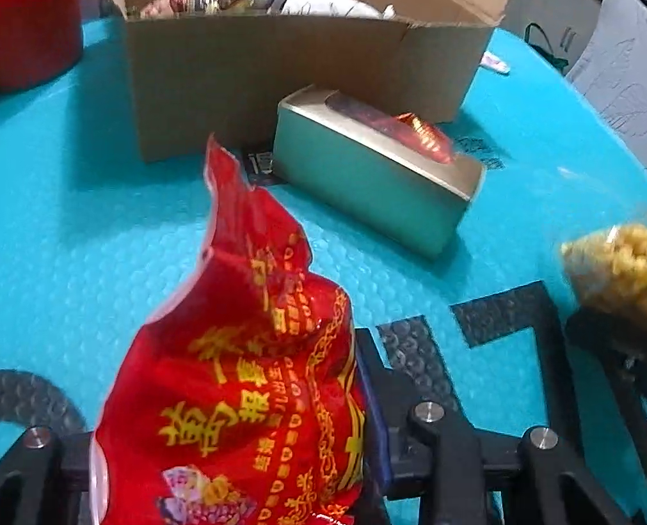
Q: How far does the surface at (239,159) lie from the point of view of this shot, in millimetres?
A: 212 mm.
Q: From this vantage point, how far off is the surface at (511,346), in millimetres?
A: 173 mm.
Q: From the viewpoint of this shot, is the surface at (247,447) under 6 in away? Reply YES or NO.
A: YES.
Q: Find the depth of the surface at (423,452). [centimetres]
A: 7.5 cm.
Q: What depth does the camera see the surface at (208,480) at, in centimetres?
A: 6.3 cm.
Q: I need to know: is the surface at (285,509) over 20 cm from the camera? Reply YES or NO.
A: NO.
